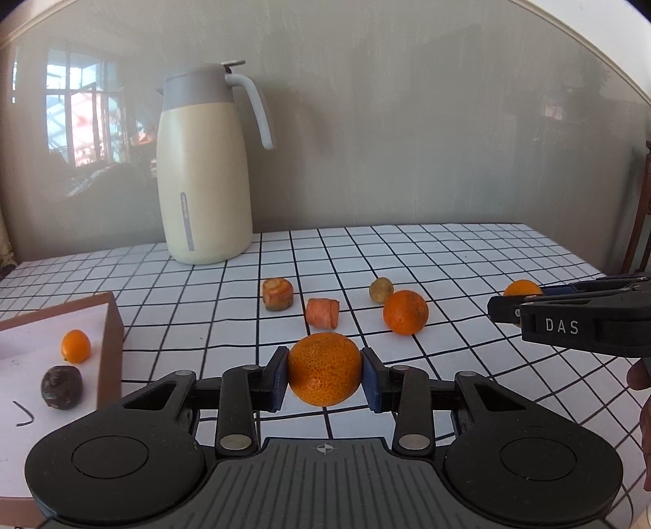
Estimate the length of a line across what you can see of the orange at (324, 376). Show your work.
Physical size ~ 3.5 cm
Endpoints: (324, 332), (324, 406)
Size in the image = 406 - 332 = 74 px
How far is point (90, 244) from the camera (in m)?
0.49
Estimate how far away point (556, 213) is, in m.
0.64
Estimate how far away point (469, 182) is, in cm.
56.4
